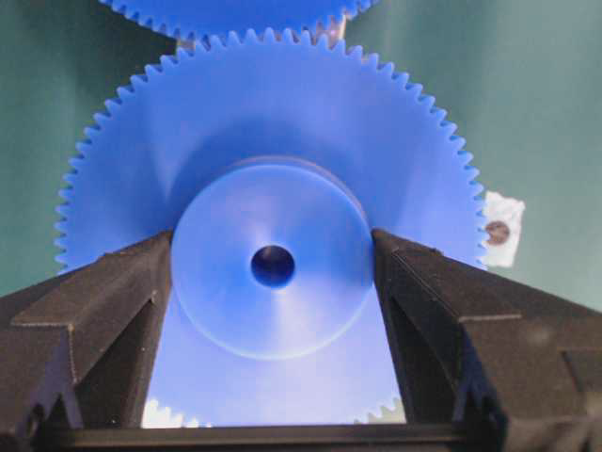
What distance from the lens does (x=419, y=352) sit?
0.13m

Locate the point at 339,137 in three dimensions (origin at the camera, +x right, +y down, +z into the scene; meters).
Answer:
(0.013, -0.023, 0.161)

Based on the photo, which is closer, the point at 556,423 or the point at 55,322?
the point at 556,423

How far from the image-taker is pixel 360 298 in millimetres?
160

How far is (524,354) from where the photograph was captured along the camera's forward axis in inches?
3.53

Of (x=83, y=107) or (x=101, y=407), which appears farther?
(x=83, y=107)

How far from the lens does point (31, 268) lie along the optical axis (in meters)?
0.26

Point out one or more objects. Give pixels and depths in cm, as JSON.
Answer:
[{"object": "hub", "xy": [272, 259], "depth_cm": 16.7}]

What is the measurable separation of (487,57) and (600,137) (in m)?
0.06

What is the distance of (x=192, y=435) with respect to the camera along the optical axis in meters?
0.08

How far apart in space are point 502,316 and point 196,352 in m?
0.10

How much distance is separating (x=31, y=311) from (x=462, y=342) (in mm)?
71

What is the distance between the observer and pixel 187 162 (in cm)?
16.2

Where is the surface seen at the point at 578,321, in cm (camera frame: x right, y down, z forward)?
(4.7, 1.6, 9.7)

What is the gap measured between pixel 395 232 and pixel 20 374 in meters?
0.11

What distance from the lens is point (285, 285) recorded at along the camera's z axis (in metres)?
0.16

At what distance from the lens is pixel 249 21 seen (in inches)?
6.87

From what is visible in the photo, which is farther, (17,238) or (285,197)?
(17,238)
